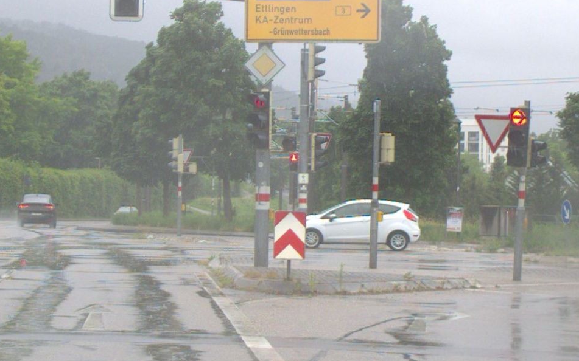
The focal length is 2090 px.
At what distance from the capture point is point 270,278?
33.0 m

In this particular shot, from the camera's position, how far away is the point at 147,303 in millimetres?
40346

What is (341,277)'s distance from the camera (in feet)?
108

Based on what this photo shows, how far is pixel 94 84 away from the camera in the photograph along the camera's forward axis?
132 ft

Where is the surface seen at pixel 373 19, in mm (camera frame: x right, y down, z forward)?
(1595, -3045, 40022)

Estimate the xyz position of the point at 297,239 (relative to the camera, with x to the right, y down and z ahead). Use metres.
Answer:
(0.12, 0.92, 32.99)

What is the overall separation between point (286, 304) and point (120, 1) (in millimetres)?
13111

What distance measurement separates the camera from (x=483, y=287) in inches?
1439

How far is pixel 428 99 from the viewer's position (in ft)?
259

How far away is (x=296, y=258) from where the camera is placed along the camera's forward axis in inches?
1302

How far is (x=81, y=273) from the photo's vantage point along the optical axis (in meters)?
40.0

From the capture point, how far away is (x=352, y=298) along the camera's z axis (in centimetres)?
3117

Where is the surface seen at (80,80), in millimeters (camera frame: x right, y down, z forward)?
(-4010, -1914, 40004)
